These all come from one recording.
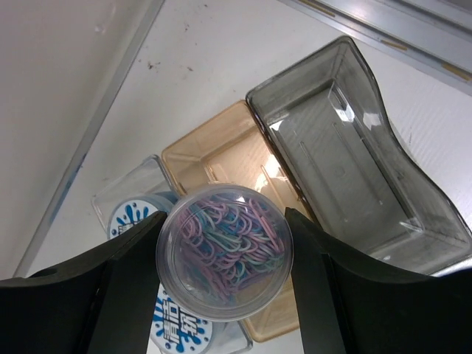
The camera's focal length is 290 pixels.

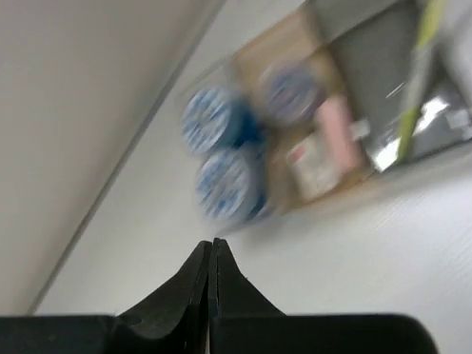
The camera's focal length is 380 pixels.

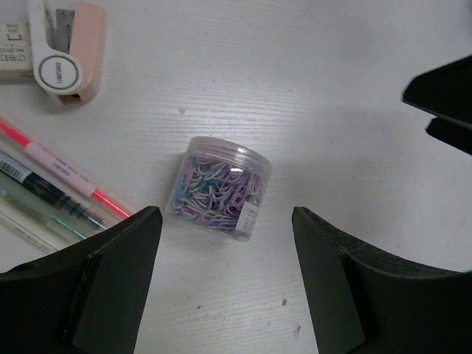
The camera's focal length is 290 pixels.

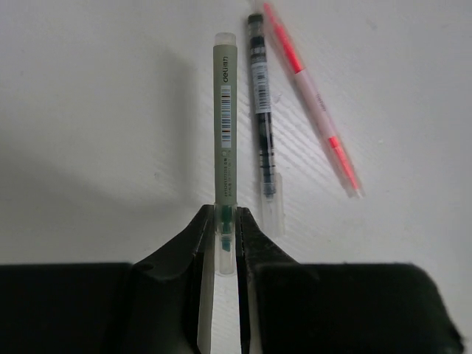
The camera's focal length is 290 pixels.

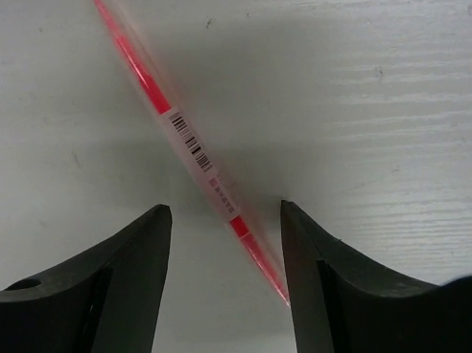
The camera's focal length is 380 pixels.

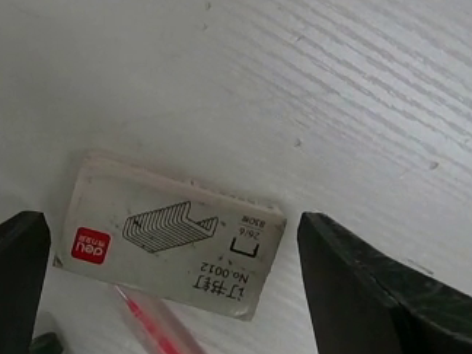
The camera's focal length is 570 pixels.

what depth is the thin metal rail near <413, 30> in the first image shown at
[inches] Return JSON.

{"result_in": 9.9}

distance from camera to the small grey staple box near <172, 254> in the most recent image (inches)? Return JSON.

{"result_in": 5.7}

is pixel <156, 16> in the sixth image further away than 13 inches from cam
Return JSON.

{"result": false}

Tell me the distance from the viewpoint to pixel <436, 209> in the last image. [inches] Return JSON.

{"result_in": 6.6}

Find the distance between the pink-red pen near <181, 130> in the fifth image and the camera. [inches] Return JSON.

{"result_in": 5.8}

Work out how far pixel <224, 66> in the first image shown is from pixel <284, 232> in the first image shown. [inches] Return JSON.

{"result_in": 8.0}

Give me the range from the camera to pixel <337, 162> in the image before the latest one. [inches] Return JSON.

{"result_in": 5.7}

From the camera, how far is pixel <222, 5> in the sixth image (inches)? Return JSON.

{"result_in": 5.9}

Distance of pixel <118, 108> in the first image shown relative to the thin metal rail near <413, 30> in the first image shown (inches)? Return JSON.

{"result_in": 11.6}

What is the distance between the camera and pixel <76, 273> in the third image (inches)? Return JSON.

{"result_in": 2.9}

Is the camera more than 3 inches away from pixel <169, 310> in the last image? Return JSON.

{"result": true}

